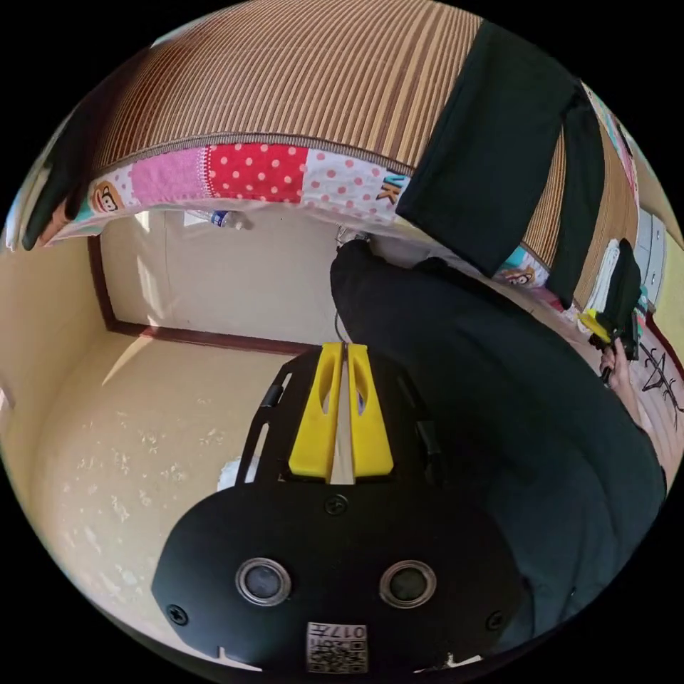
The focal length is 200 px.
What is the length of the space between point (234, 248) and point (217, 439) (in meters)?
0.837

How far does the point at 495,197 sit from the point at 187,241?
1159mm

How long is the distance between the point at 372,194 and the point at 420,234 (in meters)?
0.102

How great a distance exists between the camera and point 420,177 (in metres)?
0.170

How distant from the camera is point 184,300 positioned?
3.046ft

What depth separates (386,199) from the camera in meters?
0.207

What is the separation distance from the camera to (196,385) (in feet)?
2.638

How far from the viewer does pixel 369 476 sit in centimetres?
5.9

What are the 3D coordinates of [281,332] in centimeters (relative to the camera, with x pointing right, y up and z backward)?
(-36.4, 9.3, -113.8)

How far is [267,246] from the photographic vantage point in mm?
805

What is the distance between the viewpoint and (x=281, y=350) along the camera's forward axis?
1.118 meters

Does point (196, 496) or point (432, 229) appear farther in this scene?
point (196, 496)

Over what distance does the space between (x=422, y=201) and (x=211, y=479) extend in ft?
2.950

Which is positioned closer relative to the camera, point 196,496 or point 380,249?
point 196,496

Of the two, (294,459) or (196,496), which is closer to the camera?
(294,459)

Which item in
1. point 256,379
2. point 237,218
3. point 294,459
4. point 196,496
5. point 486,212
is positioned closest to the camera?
point 294,459

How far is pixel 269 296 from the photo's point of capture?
3.198 ft

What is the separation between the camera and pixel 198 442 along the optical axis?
600 mm

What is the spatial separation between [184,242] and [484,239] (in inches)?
46.04

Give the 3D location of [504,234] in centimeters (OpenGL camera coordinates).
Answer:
(24.7, 17.5, -21.7)

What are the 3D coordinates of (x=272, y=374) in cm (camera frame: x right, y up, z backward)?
(-36.5, -13.3, -98.0)

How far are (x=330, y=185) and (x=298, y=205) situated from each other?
0.058 metres

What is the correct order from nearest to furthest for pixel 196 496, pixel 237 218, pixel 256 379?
pixel 196 496
pixel 237 218
pixel 256 379
